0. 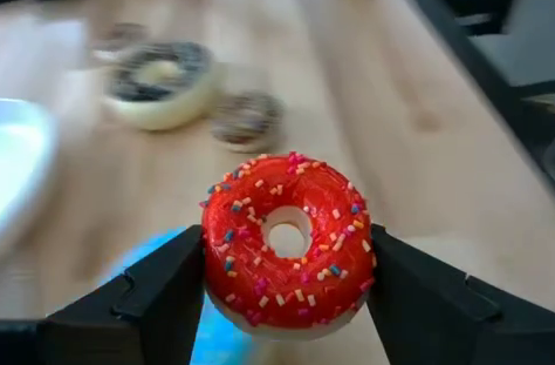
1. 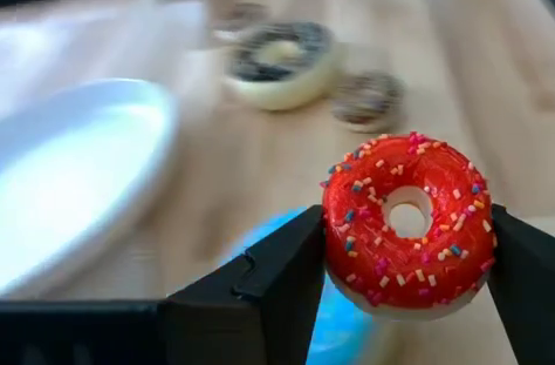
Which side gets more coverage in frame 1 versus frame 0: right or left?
Left
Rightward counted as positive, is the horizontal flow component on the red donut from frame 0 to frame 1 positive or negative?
Positive
